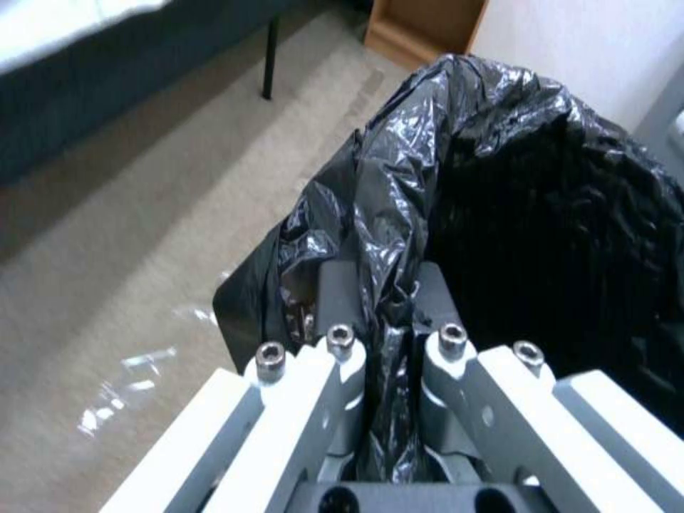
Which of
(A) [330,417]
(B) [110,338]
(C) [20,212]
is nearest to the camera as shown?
(A) [330,417]

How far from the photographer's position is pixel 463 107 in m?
0.155

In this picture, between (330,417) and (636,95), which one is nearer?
(330,417)

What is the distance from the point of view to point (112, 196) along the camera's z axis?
0.611 meters

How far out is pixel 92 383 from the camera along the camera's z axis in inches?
17.08

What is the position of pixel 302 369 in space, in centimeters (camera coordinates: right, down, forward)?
(-1.0, 2.1, 8.7)

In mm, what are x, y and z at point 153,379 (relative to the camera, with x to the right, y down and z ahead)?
(-252, 123, 462)

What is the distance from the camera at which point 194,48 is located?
0.542 meters

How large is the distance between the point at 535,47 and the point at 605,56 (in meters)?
0.283

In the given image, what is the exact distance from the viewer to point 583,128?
6.58 inches

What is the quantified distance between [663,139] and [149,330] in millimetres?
1772

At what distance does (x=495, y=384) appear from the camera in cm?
7.9

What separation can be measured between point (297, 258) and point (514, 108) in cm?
11.6

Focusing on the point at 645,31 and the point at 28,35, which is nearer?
the point at 28,35

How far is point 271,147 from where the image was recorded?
0.836 m

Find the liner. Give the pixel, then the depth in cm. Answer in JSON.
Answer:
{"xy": [534, 214], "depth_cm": 18.5}

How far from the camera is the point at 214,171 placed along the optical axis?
0.728m

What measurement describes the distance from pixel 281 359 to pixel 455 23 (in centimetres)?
172.9
